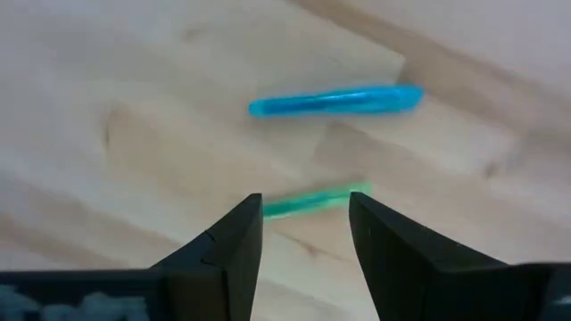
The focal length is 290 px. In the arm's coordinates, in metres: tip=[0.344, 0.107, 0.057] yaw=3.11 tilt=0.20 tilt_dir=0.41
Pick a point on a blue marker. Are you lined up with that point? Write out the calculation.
Blue marker: at (335, 101)
Going straight down, the gripper lands at: (322, 144)
Gap right in the image ≈ 0.005 m
Gap up in the image ≈ 0.026 m
Image right, in the arm's axes = (cos(yaw), sin(yaw)) = (cos(3.11), sin(3.11)) = (-1.000, 0.032)
Image up, in the arm's axes = (-sin(yaw), cos(yaw)) = (-0.032, -1.000)
Move = gap right · image right + gap up · image up = 0.005 · (-1.000, 0.032) + 0.026 · (-0.032, -1.000) = (-0.006, -0.026) m
Goal = tip + move = (0.344, 0.107) + (-0.006, -0.026) = (0.338, 0.081) m
Distance to move = √((-0.006)² + (-0.026)²) = 0.027 m
Lined up (within 0.02 m)? 0.027 ≥ 0.02, so no
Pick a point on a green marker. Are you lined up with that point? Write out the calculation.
Green marker: at (314, 202)
Going straight down, the gripper lands at: (322, 144)
Gap right in the image ≈ -0.002 m
Gap up in the image ≈ -0.037 m
Image right, in the arm's axes = (cos(yaw), sin(yaw)) = (cos(3.11), sin(3.11)) = (-1.000, 0.032)
Image up, in the arm's axes = (-sin(yaw), cos(yaw)) = (-0.032, -1.000)
Move = gap right · image right + gap up · image up = -0.002 · (-1.000, 0.032) + (-0.037) · (-0.032, -1.000) = (0.003, 0.037) m
Goal = tip + move = (0.344, 0.107) + (0.003, 0.037) = (0.347, 0.144) m
Distance to move = √(0.003² + 0.037²) = 0.037 m
Lined up (within 0.02 m)? 0.037 ≥ 0.02, so no
